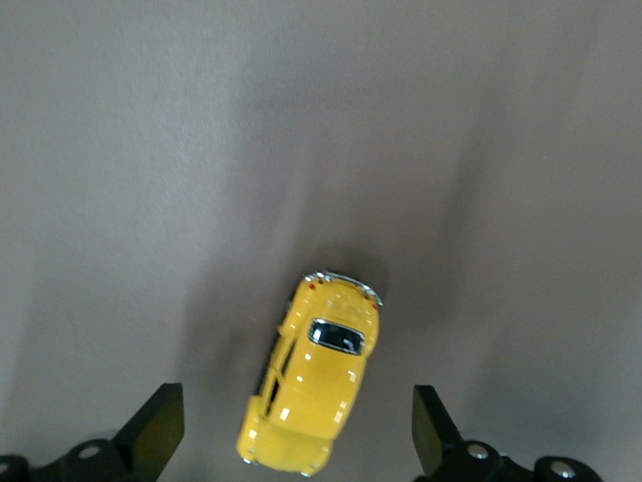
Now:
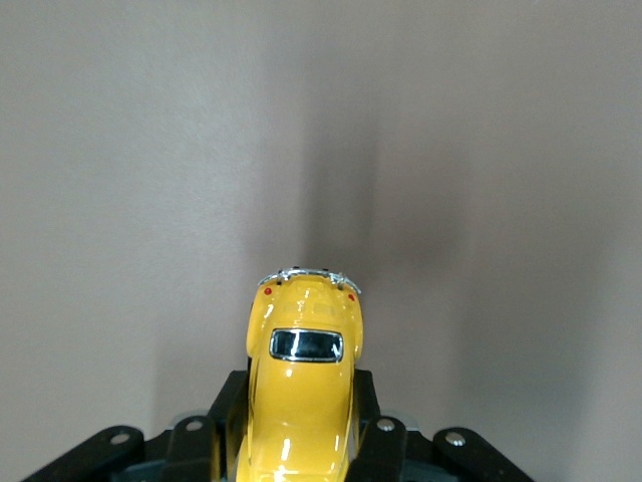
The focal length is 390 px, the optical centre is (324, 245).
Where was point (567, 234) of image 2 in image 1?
[620, 230]
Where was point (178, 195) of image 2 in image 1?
[111, 57]
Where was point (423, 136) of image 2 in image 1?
[466, 53]
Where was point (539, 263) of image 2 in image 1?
[577, 261]
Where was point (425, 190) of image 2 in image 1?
[454, 129]
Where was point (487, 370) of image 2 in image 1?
[483, 387]
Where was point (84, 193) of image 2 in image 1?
out of view
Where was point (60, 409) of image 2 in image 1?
out of view
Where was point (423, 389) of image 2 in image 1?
[398, 396]
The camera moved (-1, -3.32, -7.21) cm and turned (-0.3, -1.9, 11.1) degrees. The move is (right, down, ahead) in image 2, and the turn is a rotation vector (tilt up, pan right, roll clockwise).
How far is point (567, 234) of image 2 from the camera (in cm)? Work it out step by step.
Same point in image 1: (620, 230)
Lens distortion: small
Corrected for the turn = (620, 230) rotated by (0.3, 1.9, -11.1) degrees = (632, 168)
Disparity in y = 168 - 234 = -66 px
Pixels from centre = 168 - 245 = -77 px
Depth = (focal length * move down - pixels from centre * move ahead) / disparity = (390 * (-3.32) - (-77) * (-7.21)) / (-66) = (-1294.8 - 555.17) / (-66) = -1849.97 / (-66) = 28.0 cm
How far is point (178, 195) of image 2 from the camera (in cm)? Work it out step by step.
Same point in image 1: (111, 57)
Lens distortion: small
Corrected for the turn = (111, 57) rotated by (0.3, 1.9, -11.1) degrees = (95, 101)
Disparity in y = 101 - 195 = -94 px
Pixels from centre = 101 - 245 = -144 px
Depth = (focal length * move down - pixels from centre * move ahead) / disparity = (390 * (-3.32) - (-144) * (-7.21)) / (-94) = (-1294.8 - 1038.24) / (-94) = -2333.04 / (-94) = 24.8 cm
